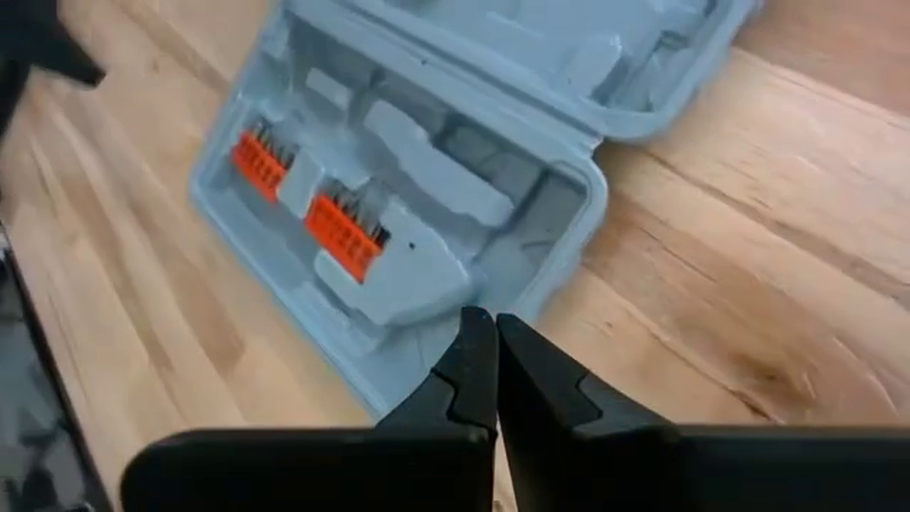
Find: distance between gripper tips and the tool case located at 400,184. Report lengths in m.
0.107 meters
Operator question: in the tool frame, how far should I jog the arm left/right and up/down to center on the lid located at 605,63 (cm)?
right by 4.0 centimeters / up by 6.2 centimeters
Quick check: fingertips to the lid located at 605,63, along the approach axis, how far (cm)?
7.7 centimeters
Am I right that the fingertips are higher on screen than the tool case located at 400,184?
no
